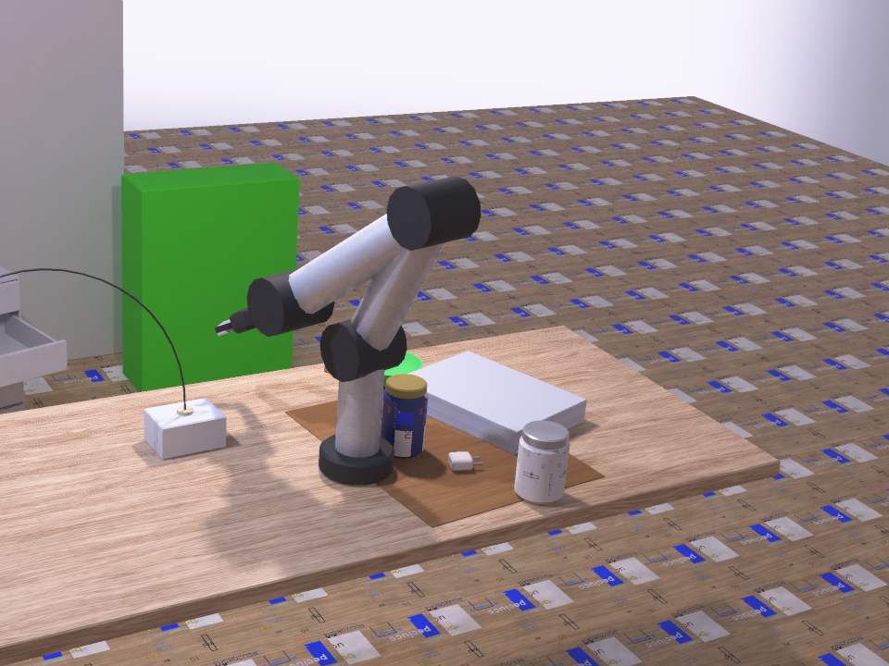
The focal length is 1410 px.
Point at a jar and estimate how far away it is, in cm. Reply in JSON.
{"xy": [542, 462], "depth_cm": 199.2}
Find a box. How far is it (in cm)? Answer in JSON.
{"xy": [494, 400], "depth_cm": 224.3}
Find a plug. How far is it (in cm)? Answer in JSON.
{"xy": [462, 461], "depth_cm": 209.1}
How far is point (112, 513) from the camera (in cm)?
190.9
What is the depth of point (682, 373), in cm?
441.4
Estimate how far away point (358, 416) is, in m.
2.01
